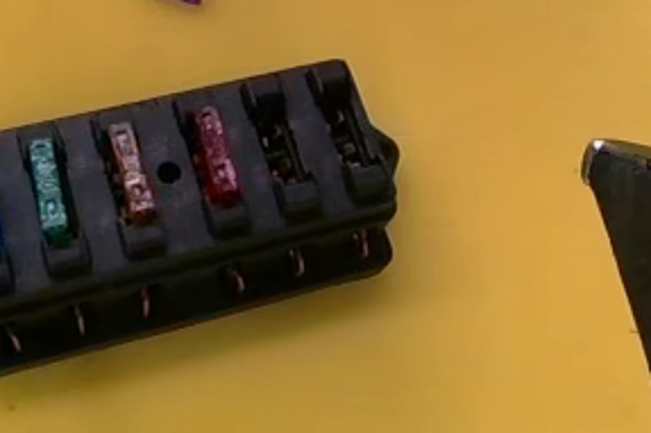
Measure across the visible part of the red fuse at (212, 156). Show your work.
Physical size ~ 2.1 cm
Opposite edges: (201, 110), (225, 205)
Apparent size = sqrt((225 - 201)**2 + (205 - 110)**2) = 98 px
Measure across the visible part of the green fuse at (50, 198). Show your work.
Physical size ~ 2.1 cm
Opposite edges: (39, 138), (59, 245)
Apparent size = sqrt((59 - 39)**2 + (245 - 138)**2) = 109 px
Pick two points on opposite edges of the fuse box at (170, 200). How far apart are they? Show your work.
Physical size ~ 4.7 cm
Opposite edges: (148, 100), (197, 319)
Apparent size = sqrt((197 - 148)**2 + (319 - 100)**2) = 224 px
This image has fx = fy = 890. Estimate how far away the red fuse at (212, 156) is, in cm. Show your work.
Depth = focal length * physical size / apparent size = 890 * 2.1 / 98 = 19.1 cm
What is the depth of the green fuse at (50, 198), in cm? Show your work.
Depth = focal length * physical size / apparent size = 890 * 2.1 / 109 = 17.1 cm
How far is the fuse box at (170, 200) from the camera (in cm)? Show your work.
Depth = focal length * physical size / apparent size = 890 * 4.7 / 224 = 18.7 cm
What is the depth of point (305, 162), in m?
0.183
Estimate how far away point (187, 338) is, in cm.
19.3
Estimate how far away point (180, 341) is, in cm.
19.2
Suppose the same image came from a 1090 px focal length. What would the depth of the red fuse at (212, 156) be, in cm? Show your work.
Depth = focal length * physical size / apparent size = 1090 * 2.1 / 98 = 23.4 cm
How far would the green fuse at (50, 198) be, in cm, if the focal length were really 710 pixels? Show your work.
Depth = focal length * physical size / apparent size = 710 * 2.1 / 109 = 13.7 cm
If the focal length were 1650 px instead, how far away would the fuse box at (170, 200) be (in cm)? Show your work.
Depth = focal length * physical size / apparent size = 1650 * 4.7 / 224 = 34.6 cm
